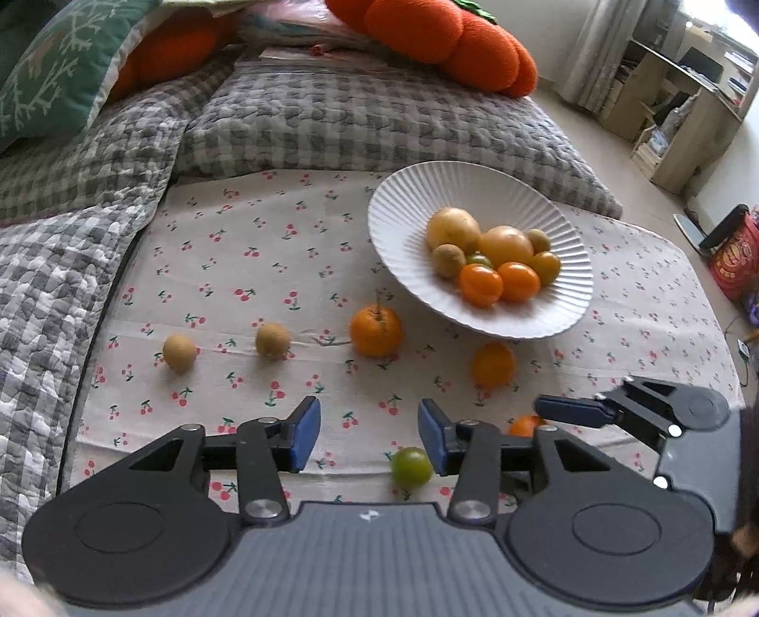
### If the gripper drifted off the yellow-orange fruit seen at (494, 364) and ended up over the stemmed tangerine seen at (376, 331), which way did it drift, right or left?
left

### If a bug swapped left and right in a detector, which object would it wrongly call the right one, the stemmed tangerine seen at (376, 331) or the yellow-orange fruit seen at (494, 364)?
the stemmed tangerine

